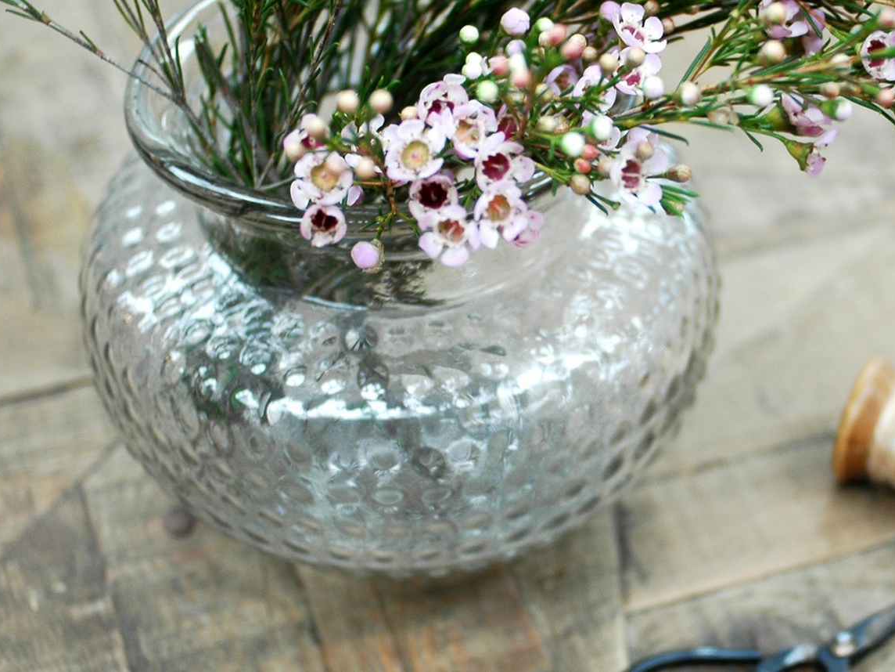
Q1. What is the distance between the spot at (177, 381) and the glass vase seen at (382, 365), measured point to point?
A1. 2.0 in

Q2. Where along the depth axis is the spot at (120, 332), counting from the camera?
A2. 16.6 in

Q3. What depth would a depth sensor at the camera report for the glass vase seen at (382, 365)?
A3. 16.1 in

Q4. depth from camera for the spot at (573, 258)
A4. 17.0 in

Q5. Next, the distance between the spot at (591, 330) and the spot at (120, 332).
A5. 4.6 in

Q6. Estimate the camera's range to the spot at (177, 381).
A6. 16.3 in

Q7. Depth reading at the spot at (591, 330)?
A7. 16.6 in

